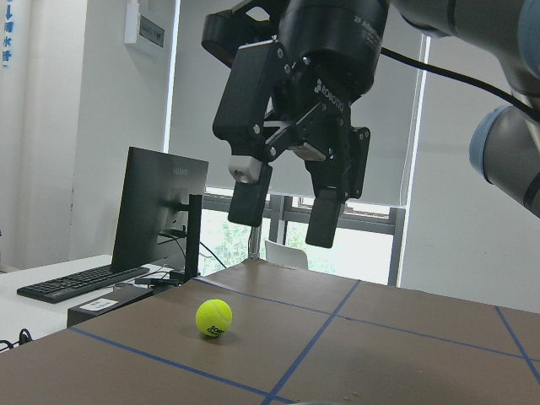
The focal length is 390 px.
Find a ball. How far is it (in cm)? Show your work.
Position in the image: (214, 314)
Edges: (213, 299), (213, 336)
Size in the image = 336 - 299 = 37 px
Actual size: about 6.7 cm
Distance = focal length * actual size / size in the image = 390 * 6.7 / 37 = 70.6 cm
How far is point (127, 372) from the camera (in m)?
0.58
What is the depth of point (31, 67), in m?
2.19
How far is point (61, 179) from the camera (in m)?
2.18
